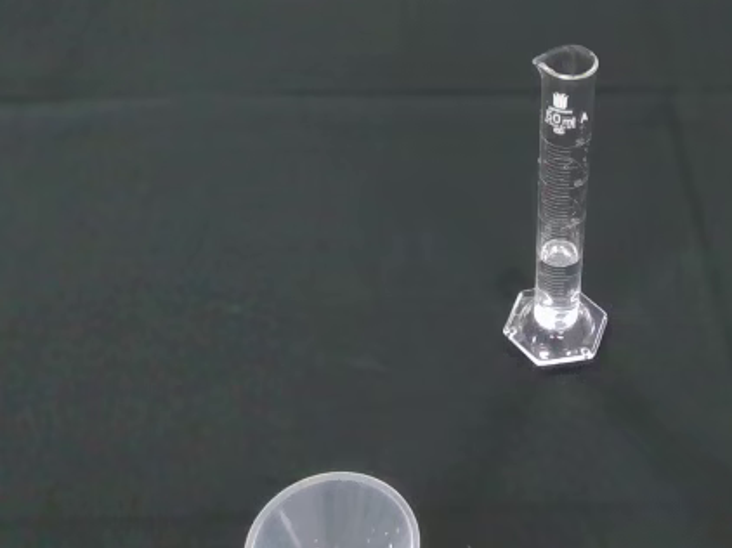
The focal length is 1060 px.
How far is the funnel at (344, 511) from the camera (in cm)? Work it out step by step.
True size: about 6.5 cm
Opposite edges: (261, 511), (411, 511)
Size in the image = 411 - 261 = 150 px
Distance = focal length * true size / size in the image = 1060 * 6.5 / 150 = 45.9 cm
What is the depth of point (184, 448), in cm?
56.7
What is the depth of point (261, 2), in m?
0.89
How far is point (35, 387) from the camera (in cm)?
59.5
